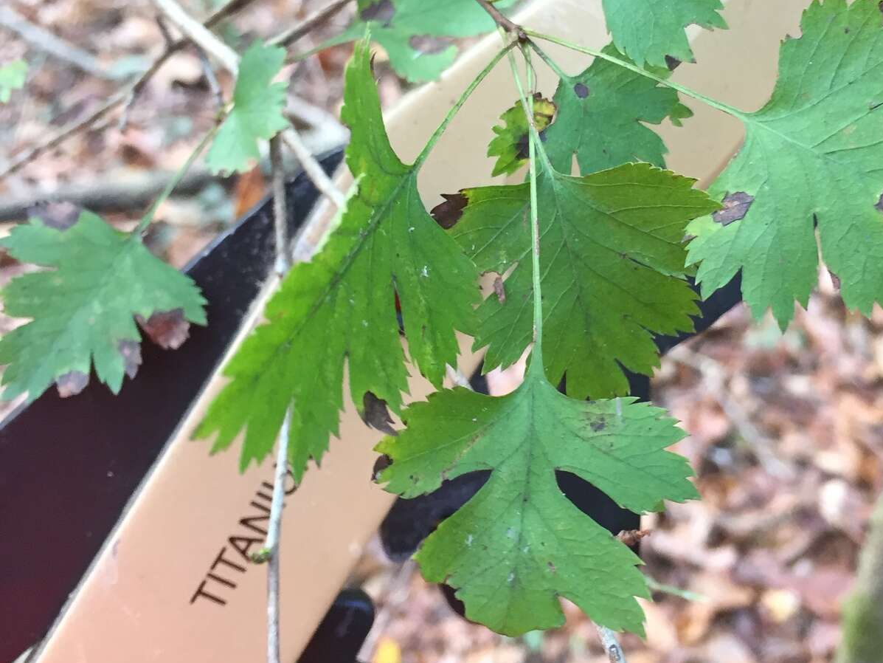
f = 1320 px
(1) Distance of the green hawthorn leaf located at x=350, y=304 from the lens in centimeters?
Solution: Approx. 12.5 cm.
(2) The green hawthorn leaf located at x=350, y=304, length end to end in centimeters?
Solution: Approx. 3.2 cm.
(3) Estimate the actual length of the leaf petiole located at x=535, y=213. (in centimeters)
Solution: Approx. 3.2 cm.
